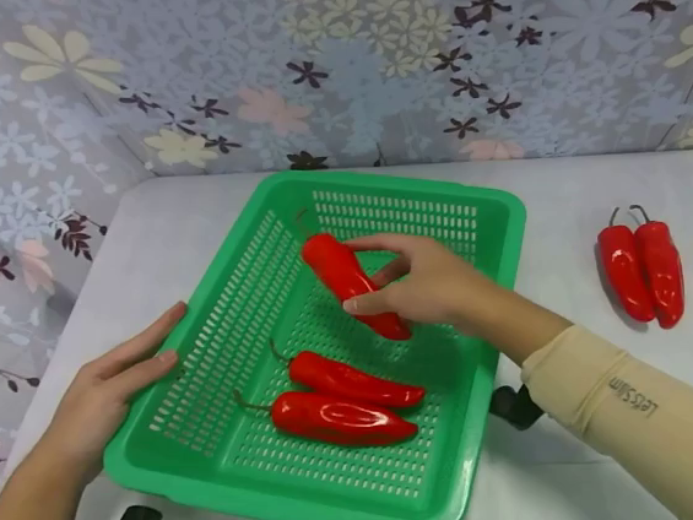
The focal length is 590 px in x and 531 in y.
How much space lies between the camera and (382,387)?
1.698 feet

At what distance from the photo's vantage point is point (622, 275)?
55.0 centimetres

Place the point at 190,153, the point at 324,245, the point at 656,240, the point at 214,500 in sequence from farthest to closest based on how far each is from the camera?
1. the point at 190,153
2. the point at 656,240
3. the point at 324,245
4. the point at 214,500

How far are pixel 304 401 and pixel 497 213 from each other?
25.3 cm

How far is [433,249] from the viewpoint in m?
0.456

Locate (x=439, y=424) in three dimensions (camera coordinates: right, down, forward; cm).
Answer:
(8.3, 16.4, 51.9)

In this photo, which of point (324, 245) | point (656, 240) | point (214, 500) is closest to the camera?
point (214, 500)

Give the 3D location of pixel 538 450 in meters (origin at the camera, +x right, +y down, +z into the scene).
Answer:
(0.166, 0.185, 0.491)

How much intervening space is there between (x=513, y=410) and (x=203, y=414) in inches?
10.54

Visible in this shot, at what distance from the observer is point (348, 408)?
0.508m

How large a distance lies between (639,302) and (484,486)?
23.7 centimetres

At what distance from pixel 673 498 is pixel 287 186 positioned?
1.505ft

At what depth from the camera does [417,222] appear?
0.638m

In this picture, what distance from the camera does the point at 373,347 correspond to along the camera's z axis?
0.581 meters

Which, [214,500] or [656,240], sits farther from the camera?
[656,240]

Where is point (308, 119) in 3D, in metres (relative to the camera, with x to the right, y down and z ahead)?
(-0.039, -0.172, 0.680)

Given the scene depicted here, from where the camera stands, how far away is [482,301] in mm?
393

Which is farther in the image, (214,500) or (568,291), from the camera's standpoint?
(568,291)

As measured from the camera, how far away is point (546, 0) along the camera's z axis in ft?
1.632

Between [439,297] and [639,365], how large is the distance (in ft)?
0.468

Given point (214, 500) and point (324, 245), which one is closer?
point (214, 500)

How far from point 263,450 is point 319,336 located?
0.129 metres

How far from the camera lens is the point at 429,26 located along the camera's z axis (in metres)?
0.536
